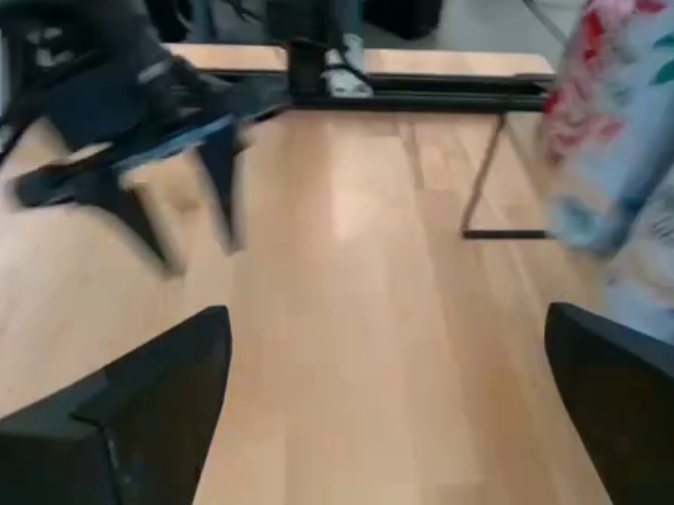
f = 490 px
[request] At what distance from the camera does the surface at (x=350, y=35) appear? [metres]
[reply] 0.623 m or so.
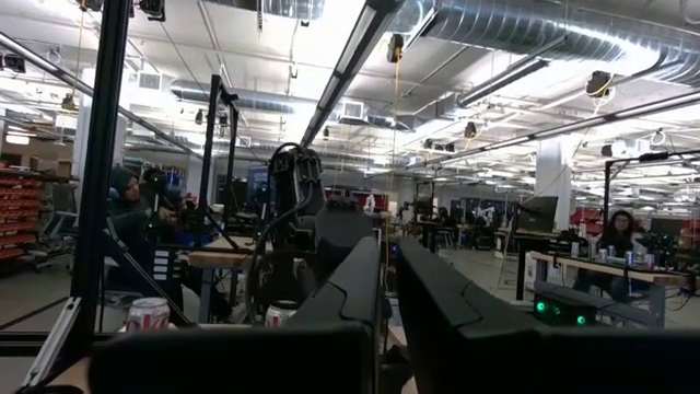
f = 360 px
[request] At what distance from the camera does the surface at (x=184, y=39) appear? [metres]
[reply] 4.000 m or so.
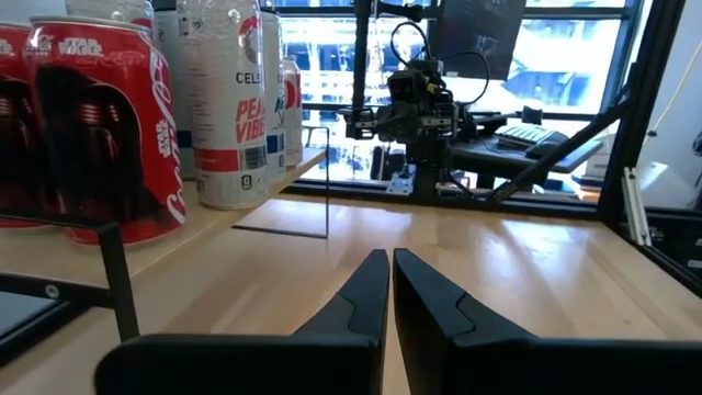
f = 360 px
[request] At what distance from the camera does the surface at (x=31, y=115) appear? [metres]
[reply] 0.216 m or so.
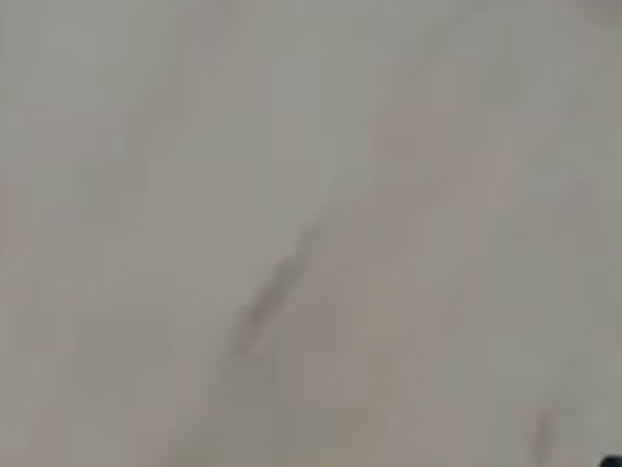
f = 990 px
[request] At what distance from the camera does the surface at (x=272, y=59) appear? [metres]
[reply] 0.286 m or so.
